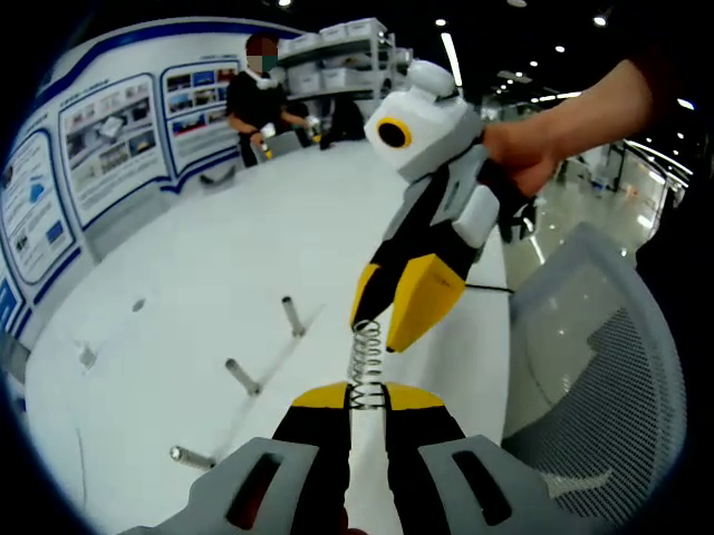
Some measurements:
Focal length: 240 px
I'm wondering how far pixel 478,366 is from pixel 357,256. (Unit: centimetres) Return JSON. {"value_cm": 24.9}
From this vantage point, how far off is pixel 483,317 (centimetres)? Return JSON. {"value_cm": 27.3}
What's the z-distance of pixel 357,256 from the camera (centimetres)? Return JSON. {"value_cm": 38.8}
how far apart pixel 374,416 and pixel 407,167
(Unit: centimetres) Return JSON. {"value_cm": 21.7}
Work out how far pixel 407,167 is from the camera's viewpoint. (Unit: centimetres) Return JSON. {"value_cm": 16.8}
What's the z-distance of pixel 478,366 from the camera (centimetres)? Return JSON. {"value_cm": 22.1}
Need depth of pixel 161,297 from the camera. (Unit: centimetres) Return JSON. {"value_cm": 32.7}
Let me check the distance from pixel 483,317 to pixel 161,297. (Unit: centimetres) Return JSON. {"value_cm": 53.7}
